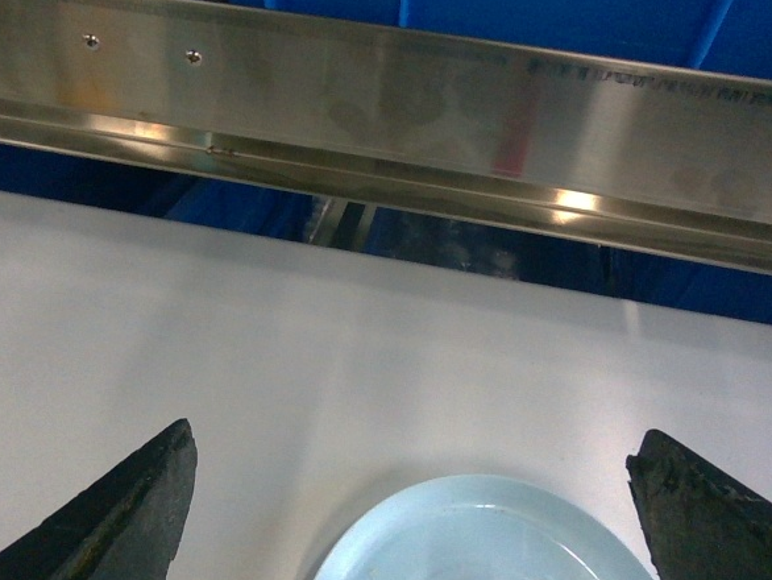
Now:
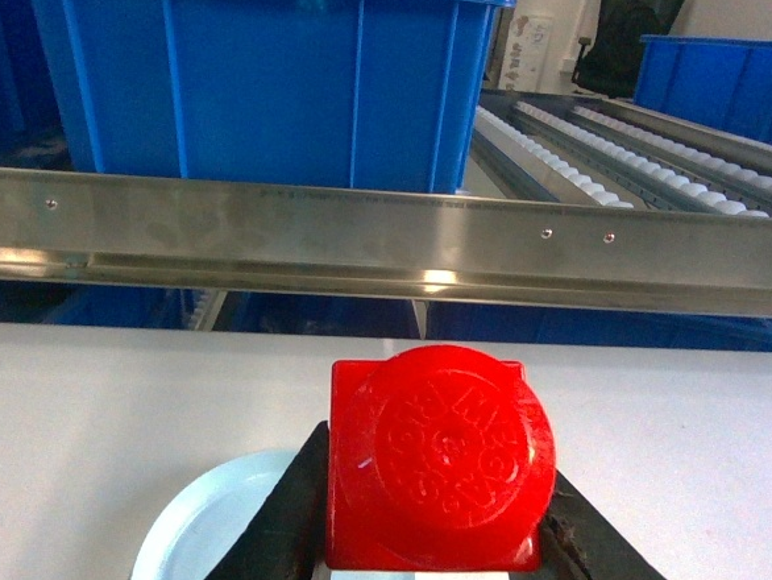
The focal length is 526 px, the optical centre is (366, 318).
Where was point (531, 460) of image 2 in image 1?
on the gripper
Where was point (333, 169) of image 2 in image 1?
[672, 28]
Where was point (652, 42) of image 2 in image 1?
out of view
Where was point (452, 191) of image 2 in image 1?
out of view
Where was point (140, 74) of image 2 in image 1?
out of view
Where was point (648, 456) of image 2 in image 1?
out of view
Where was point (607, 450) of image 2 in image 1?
out of view
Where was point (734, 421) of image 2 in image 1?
out of view
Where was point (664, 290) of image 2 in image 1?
out of view
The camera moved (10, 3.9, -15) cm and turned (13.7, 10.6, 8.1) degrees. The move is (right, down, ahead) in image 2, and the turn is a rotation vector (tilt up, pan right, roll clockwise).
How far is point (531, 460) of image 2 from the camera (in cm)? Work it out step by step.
Same point in image 1: it moves with the camera, so can't triangulate
Estimated depth ≈ 6.9 cm
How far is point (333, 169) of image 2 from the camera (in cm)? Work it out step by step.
Same point in image 1: (672, 28)
Lens distortion: small
Corrected for the turn = (672, 28) rotated by (-13.7, -10.6, -8.1) degrees = (504, 163)
Parallax in x = 504 - 333 = 171 px
Pixels from centre = 504 - 366 = 138 px
Depth = (focal length · move right - pixels from centre · move ahead) / parallax = (526 · 10 - 138 · (-15)) / 171 = (5260 - (-2070)) / 171 = 7330 / 171 = 42.9 cm
